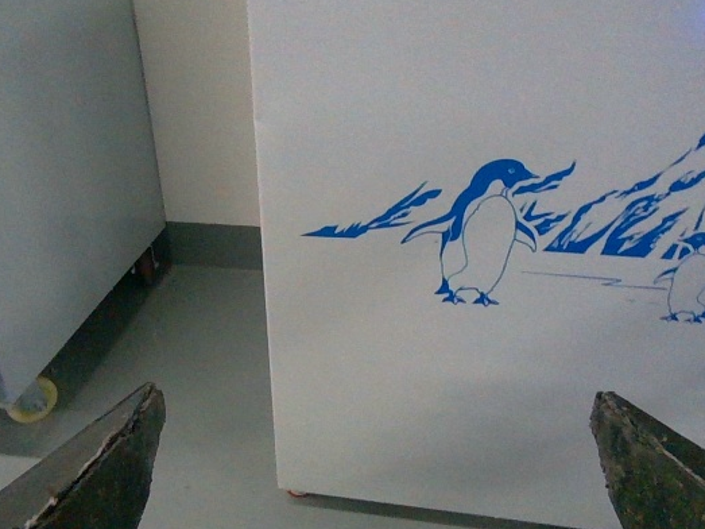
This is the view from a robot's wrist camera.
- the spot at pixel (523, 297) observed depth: 44.1cm
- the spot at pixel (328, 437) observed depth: 55.2cm
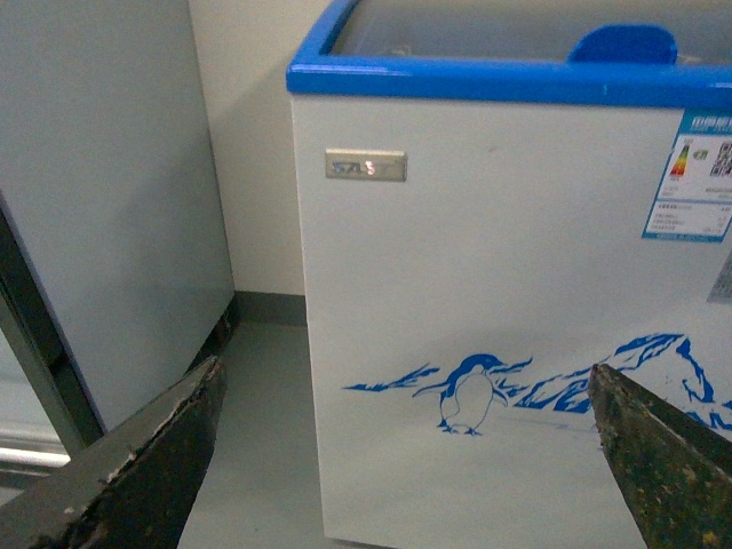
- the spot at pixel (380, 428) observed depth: 57.0cm
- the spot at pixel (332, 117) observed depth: 38.0cm
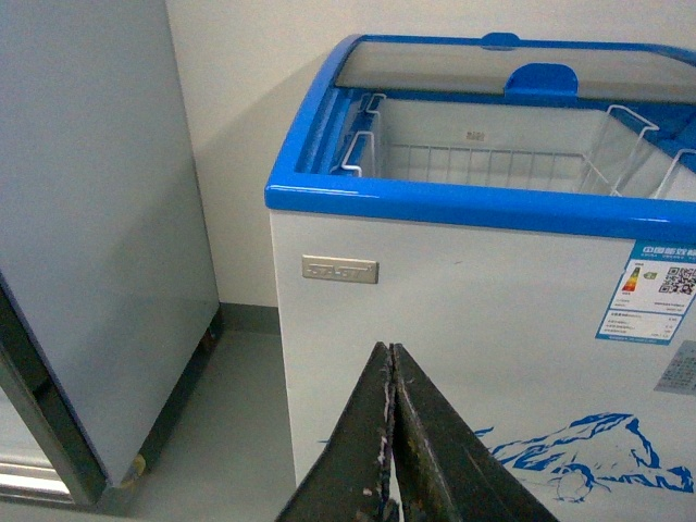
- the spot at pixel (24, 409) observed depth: 61.4cm
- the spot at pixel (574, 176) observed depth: 84.6cm
